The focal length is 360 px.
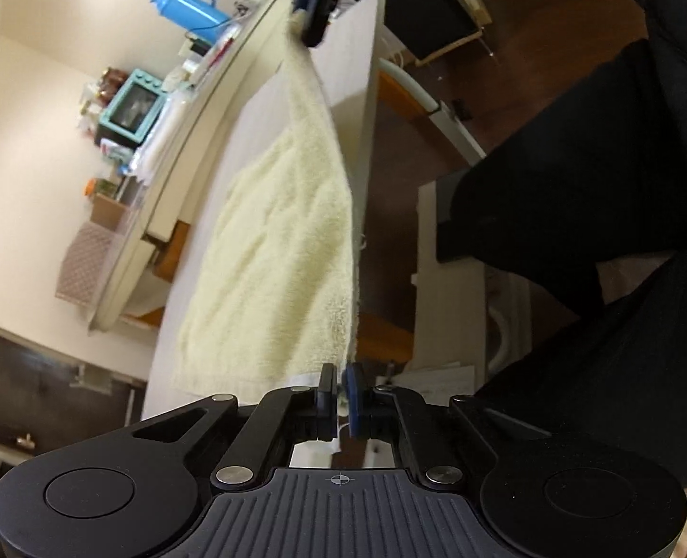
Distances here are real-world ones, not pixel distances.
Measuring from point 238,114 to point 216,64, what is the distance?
170 mm

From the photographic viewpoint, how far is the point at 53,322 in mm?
1365

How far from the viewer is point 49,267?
1374 mm

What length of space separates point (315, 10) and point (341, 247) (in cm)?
16.6

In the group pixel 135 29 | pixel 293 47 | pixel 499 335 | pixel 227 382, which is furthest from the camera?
pixel 135 29

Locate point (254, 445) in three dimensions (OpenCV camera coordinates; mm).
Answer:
(-19, 36, 71)

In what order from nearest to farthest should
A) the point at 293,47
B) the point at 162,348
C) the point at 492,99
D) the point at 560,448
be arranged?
the point at 560,448, the point at 293,47, the point at 162,348, the point at 492,99

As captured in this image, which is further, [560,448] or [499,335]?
[499,335]

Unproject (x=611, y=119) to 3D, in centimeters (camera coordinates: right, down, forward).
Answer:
(22.7, -13.6, 21.7)

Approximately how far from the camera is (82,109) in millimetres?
1361

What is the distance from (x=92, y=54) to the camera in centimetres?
136.4

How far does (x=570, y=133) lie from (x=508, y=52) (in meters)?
1.090

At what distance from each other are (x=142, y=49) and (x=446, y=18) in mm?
1545

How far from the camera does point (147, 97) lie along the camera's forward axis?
159.7 centimetres

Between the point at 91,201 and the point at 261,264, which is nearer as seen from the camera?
the point at 261,264

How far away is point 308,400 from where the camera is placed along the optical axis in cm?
10.8

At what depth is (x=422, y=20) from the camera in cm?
98.3

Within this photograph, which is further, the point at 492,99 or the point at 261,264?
the point at 492,99

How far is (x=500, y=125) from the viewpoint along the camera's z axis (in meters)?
0.924

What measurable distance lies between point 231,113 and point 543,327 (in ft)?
2.243

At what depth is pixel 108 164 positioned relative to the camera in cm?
163.1

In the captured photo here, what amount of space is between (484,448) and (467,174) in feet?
1.110

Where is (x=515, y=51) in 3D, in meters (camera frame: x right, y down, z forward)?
(0.614, -0.814, 0.975)
